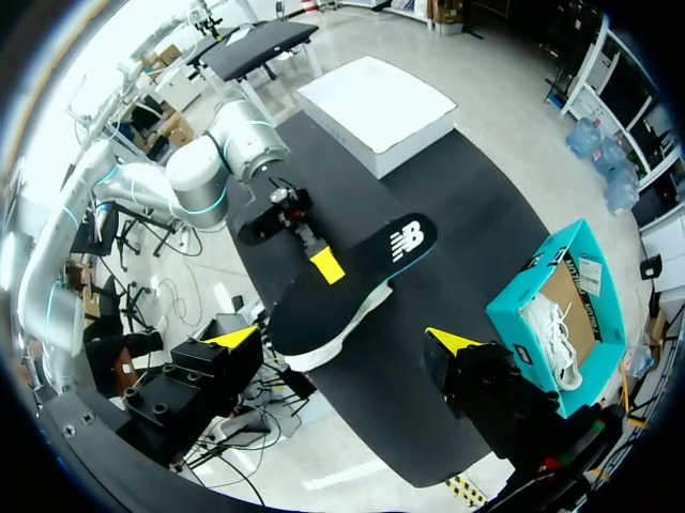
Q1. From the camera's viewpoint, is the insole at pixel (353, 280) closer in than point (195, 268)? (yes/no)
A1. Yes.

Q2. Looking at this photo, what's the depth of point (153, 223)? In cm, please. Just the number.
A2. 139.4

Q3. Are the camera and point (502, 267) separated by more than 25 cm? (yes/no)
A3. Yes.

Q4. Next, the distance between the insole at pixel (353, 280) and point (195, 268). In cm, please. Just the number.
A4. 171.4

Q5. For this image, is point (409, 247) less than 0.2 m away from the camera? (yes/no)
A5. No.

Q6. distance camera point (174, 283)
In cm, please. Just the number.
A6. 153.1

